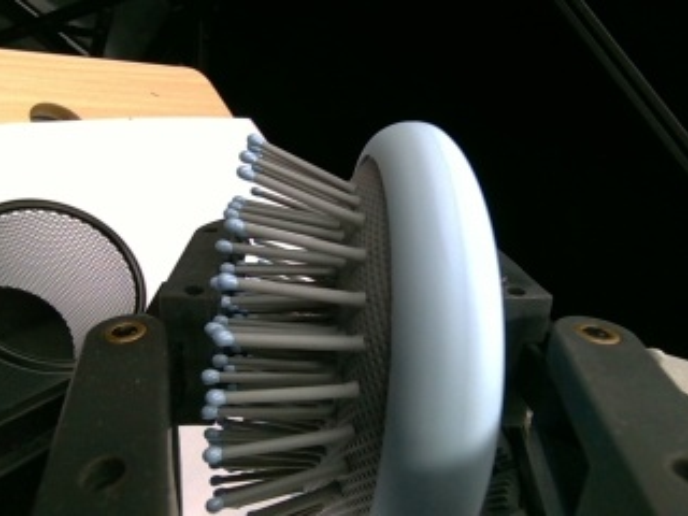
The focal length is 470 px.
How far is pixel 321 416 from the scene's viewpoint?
0.083 meters

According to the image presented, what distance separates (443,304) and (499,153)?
103.9 cm

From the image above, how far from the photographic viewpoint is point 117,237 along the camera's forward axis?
0.810 ft

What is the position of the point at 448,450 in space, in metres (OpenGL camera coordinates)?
(0.014, -0.026, -0.065)

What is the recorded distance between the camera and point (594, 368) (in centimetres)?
7.1

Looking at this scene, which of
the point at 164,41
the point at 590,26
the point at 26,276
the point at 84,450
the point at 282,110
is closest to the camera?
the point at 84,450

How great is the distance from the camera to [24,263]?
255 millimetres

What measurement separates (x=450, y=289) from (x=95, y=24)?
0.879 meters

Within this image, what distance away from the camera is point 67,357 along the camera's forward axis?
284mm

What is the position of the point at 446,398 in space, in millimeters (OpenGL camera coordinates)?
(14, -19, -65)

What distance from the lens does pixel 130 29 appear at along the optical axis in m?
0.894

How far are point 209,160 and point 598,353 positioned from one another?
1.553 feet

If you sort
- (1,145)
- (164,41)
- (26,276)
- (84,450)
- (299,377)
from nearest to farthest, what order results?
(84,450)
(299,377)
(26,276)
(1,145)
(164,41)

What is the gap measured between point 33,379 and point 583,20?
1.035 metres

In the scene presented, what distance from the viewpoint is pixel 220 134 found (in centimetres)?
53.2

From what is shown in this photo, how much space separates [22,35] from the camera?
733 millimetres

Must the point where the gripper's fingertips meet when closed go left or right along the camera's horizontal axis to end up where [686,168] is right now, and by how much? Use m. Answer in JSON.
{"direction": "right", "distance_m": 0.602}

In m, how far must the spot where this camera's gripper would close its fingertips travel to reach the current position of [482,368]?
0.052

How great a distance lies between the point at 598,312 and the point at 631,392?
1076 millimetres

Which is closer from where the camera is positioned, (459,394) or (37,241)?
(459,394)

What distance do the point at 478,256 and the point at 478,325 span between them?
10 millimetres

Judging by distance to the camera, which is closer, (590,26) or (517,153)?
(590,26)

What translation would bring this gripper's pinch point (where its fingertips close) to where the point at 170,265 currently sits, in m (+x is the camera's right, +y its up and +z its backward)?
(-0.148, 0.001, -0.274)

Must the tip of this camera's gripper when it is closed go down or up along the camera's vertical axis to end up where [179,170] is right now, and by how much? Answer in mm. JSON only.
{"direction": "up", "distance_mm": 94}

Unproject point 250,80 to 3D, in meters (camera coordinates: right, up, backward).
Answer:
(-0.265, 0.501, -1.297)

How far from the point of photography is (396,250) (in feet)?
0.243

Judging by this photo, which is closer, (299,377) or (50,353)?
(299,377)
